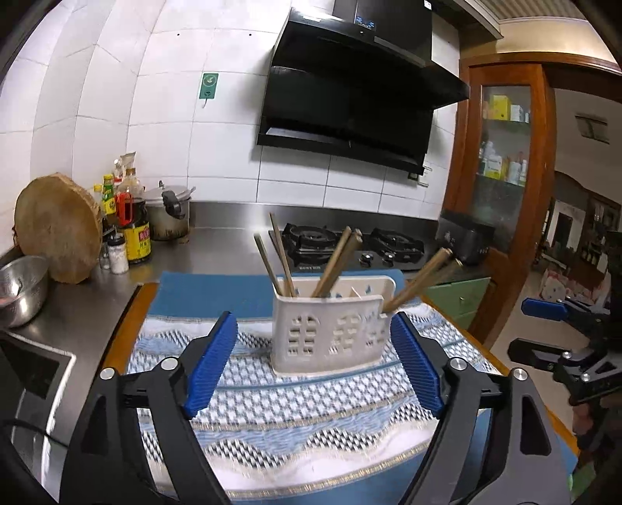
The depth at point (502, 369) is 0.356 m.
The image puts point (336, 120) at a depth of 0.952 m.
The segment joining point (379, 170) and point (336, 120) has a length of 0.381 m.
Looking at point (391, 126) and point (450, 135), the one further back is point (450, 135).
In the depth comparison of point (397, 251) and point (379, 170), the closer one is point (397, 251).
The distance of point (502, 369) from point (463, 262) is about 0.799 m.
Point (463, 262) appears at a camera distance of 1.048 m.
